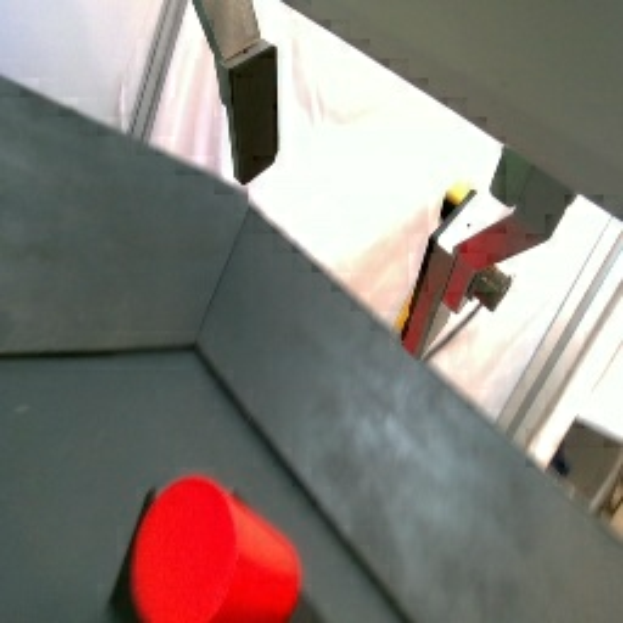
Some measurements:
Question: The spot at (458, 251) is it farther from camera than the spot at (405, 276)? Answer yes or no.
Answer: no

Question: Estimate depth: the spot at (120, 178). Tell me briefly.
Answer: 0.462 meters or so.

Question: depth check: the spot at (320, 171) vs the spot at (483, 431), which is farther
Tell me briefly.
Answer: The spot at (320, 171) lies farther out.

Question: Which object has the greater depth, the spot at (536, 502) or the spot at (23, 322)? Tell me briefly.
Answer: The spot at (536, 502) is more distant.

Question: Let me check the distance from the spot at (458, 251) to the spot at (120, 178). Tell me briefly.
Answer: Just about 0.461 meters.

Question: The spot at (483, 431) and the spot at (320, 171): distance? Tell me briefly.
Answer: 0.454 meters or so.

